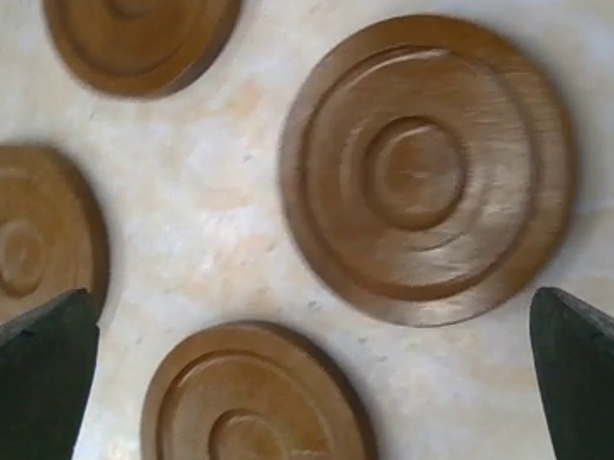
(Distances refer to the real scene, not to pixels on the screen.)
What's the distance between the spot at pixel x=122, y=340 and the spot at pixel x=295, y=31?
About 16.2 cm

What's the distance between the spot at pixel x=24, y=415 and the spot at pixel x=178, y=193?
About 21.3 cm

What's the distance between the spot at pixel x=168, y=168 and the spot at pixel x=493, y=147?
About 14.7 cm

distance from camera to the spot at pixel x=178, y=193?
About 32.1 cm

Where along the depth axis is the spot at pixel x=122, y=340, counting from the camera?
About 34.2 cm

